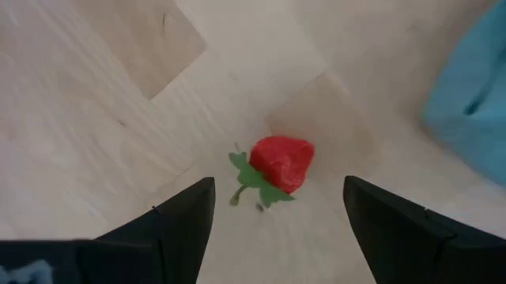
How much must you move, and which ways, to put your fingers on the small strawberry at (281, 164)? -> right: 0.2 cm, up: 0.5 cm, forward: 1.2 cm
